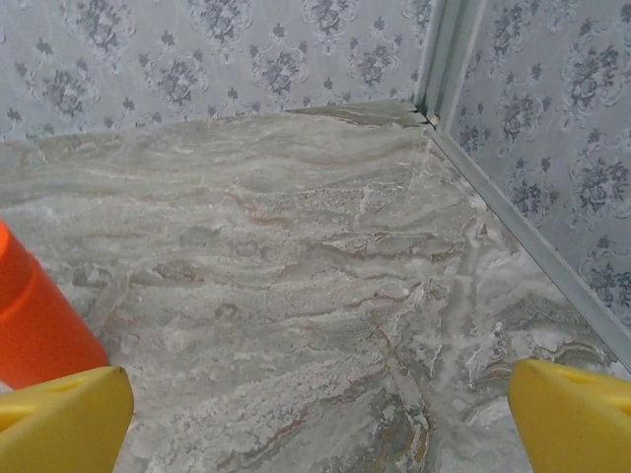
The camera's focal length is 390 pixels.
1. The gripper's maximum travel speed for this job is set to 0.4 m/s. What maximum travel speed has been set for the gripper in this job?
The maximum travel speed is set to 0.4 m/s.
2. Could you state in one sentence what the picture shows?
The picture shows two yellow gripper fingers above a marble-patterned surface enclosed by floral-patterned walls, with a partly visible orange cylindrical object at the left.
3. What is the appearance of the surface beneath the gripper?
A grey and beige marble-patterned surface.
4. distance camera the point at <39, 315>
6.5 in
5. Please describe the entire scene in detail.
A marble-patterned surface in grey and beige occupies most of the view, bordered by two walls with a floral pattern that meet at a corner with pale metallic trim. A bright orange cylindrical object is partly visible at the left edge. Two yellow gripper fingers extend into the frame from the lower left and lower right.
